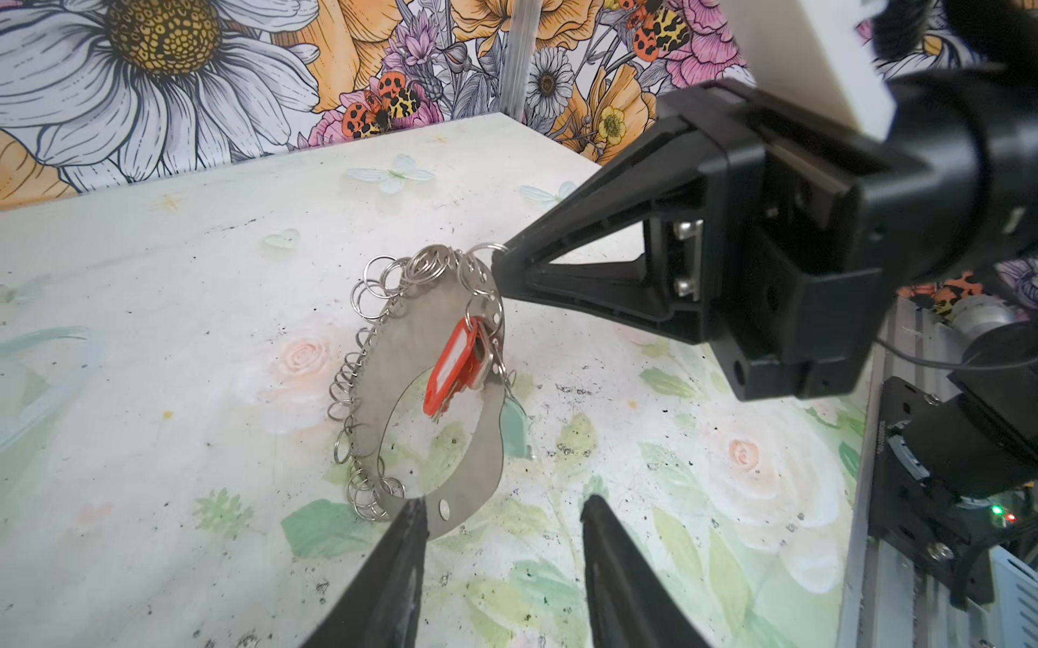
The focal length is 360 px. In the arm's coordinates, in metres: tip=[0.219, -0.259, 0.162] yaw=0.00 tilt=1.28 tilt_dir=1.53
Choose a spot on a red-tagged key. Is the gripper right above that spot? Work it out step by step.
Red-tagged key: at (452, 370)
Going straight down, the gripper lands at: (459, 629)
Error right in the picture ≈ -0.018 m
Error up in the picture ≈ 0.064 m
Picture right, in the arm's axes = (cos(yaw), sin(yaw)) = (cos(0.00), sin(0.00)) = (1.000, 0.000)
Picture up, in the arm's axes = (-sin(yaw), cos(yaw)) = (0.000, 1.000)
Move = error right × picture right + error up × picture up = -0.018 × (1.000, 0.000) + 0.064 × (0.000, 1.000) = (-0.018, 0.064) m
New position = tip + move = (0.219, -0.259) + (-0.018, 0.064) = (0.201, -0.195) m
Length of the move = √((-0.018)² + 0.064²) = 0.066 m
Lined up (within 0.02 m)? 0.066 ≥ 0.02, so no
